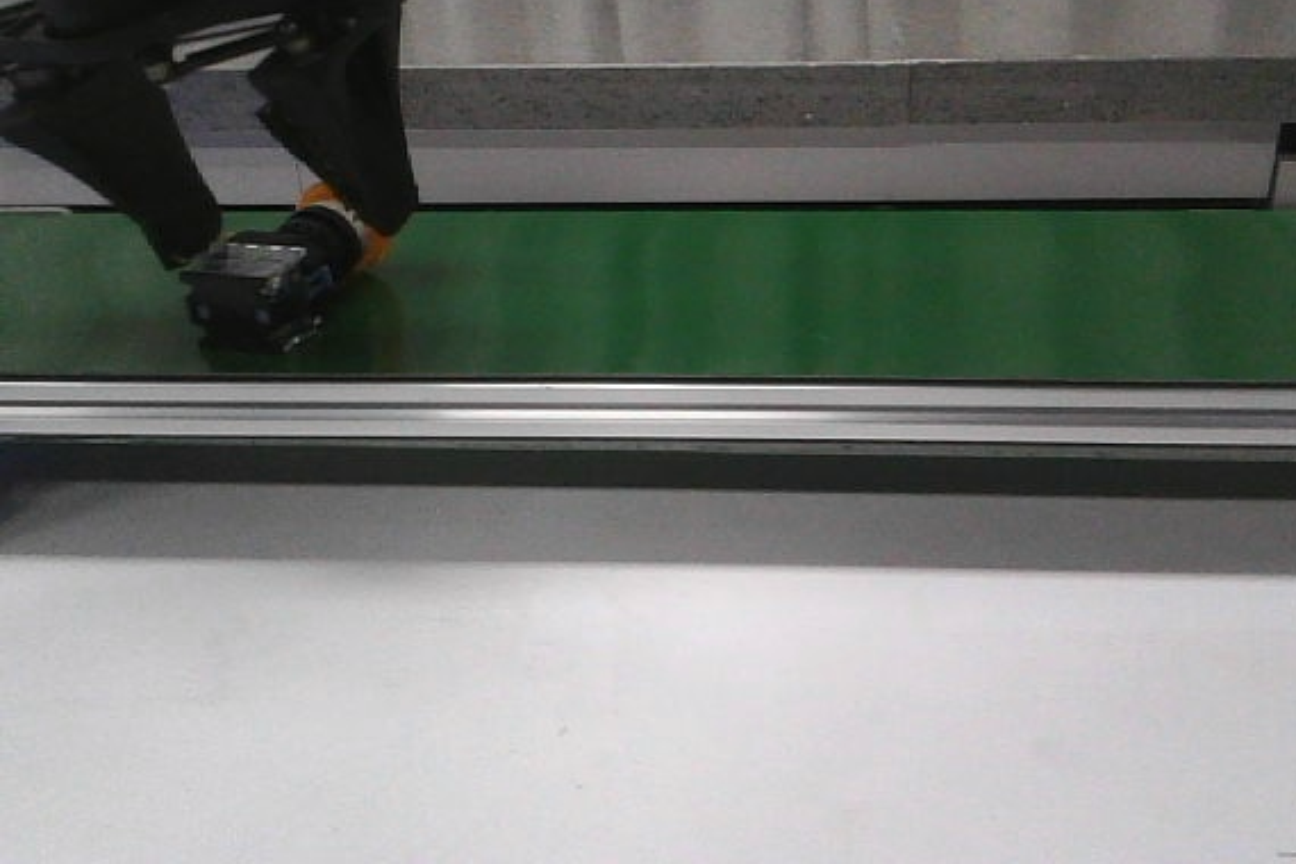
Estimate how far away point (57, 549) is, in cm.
38.9
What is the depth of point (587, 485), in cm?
42.1
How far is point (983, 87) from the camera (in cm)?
64.2
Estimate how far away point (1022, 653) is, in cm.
33.7
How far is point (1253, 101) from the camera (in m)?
0.640
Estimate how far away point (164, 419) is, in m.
0.373
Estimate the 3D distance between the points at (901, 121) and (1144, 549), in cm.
34.3
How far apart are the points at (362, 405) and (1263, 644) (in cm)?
29.2
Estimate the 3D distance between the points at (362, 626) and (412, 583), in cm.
2.2
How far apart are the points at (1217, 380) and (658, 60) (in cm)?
39.5
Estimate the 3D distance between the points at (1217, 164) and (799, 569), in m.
0.445
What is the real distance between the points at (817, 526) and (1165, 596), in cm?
11.6
